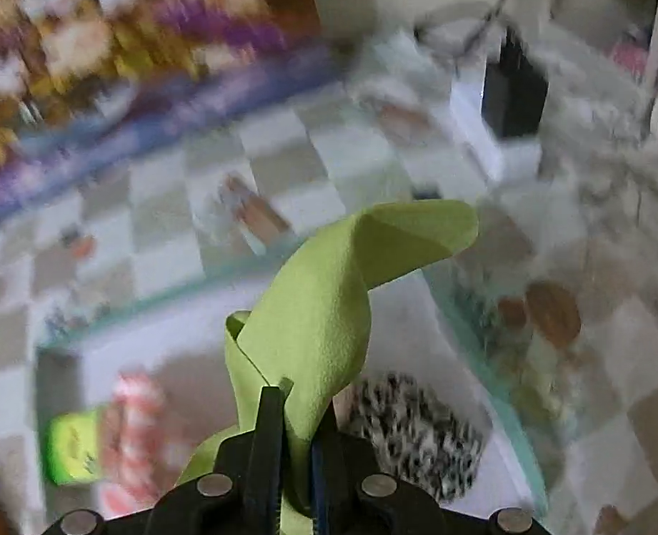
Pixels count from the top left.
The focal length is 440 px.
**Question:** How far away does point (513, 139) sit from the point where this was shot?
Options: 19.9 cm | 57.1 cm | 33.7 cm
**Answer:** 33.7 cm

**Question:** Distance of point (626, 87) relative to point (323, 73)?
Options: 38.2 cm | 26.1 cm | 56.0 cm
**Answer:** 38.2 cm

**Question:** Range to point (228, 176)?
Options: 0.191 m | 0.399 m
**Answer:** 0.399 m

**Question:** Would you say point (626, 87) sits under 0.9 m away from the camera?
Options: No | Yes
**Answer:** Yes

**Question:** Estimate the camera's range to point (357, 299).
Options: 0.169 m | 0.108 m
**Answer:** 0.108 m

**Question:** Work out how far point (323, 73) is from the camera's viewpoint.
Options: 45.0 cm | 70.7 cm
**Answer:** 45.0 cm

